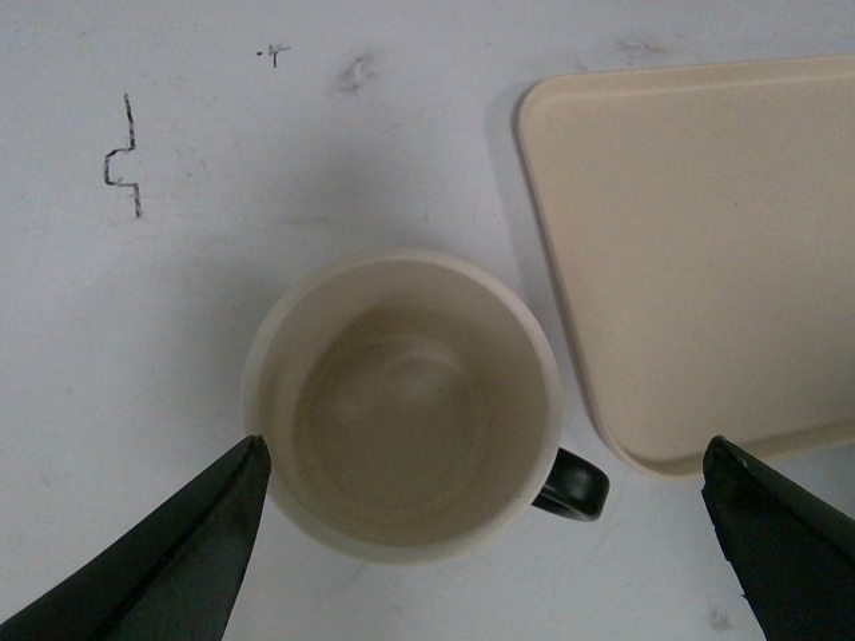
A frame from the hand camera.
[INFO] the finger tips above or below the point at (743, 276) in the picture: Below.
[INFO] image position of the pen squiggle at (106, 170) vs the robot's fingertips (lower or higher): Higher.
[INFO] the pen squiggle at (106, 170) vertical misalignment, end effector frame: Up 8 mm.
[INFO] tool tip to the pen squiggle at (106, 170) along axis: 183 mm.
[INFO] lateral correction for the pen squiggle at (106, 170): Left 164 mm.
